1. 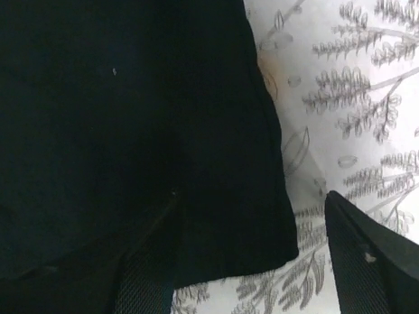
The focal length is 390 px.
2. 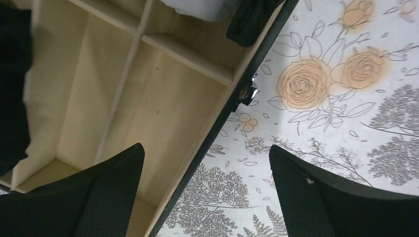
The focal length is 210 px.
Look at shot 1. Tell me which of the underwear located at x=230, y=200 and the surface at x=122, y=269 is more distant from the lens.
underwear located at x=230, y=200

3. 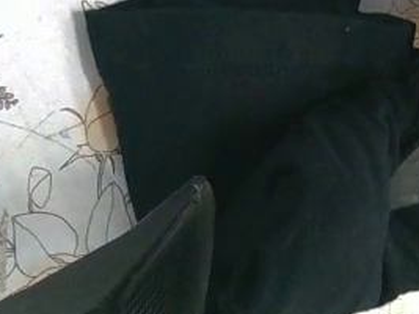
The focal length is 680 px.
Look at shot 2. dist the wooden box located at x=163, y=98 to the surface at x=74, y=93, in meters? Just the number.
0.084

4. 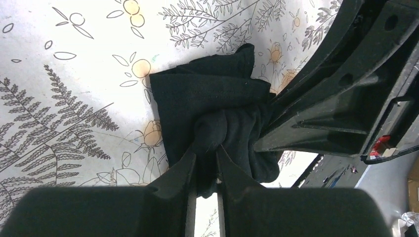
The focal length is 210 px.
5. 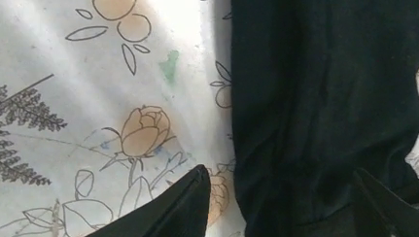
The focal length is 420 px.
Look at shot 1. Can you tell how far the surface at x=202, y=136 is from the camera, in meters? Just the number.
0.152

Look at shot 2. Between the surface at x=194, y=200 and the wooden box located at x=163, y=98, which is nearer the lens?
wooden box located at x=163, y=98

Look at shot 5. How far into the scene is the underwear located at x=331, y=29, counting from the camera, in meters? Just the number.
0.154

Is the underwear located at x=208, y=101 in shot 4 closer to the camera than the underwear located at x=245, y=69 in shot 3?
Yep.

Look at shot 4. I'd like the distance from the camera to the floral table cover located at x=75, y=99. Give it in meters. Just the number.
0.117

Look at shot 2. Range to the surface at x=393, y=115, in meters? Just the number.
0.161

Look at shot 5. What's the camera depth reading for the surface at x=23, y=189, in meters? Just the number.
0.138

